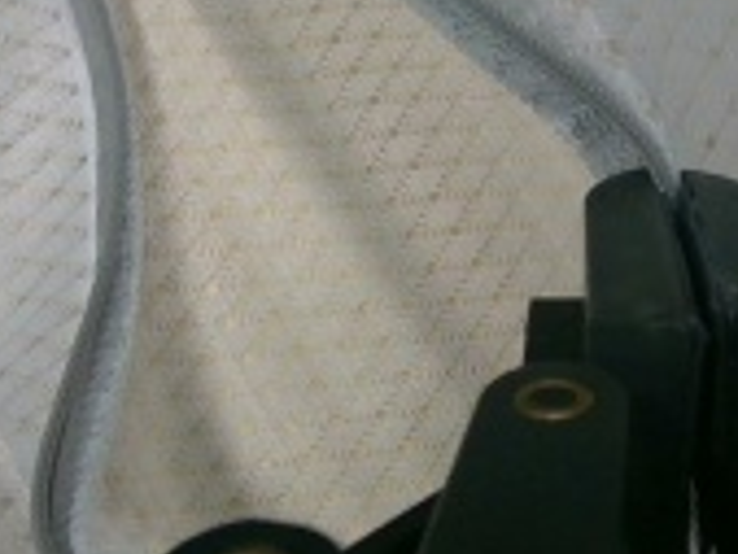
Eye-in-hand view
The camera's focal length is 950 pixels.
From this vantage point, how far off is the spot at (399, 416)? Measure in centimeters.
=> about 17.4 cm
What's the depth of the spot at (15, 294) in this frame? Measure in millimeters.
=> about 191 mm
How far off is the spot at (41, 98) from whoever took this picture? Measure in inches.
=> about 7.7 in
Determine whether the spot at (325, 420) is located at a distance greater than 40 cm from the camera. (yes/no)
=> no
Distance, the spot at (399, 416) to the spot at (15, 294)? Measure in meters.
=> about 0.074 m
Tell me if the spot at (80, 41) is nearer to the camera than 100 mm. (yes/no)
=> no
